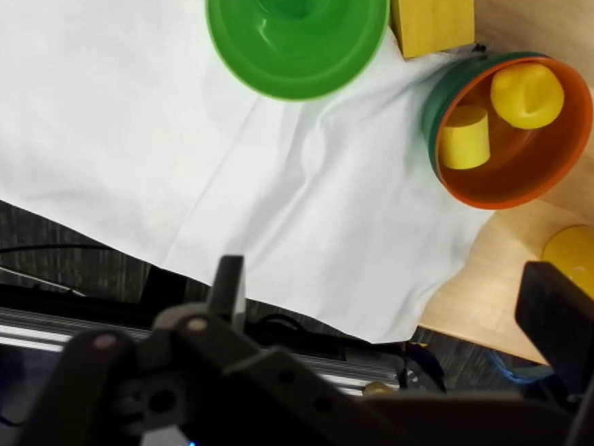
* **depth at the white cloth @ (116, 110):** 41.0cm
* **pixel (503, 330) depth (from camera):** 56.0cm
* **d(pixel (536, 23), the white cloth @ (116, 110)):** 34.8cm
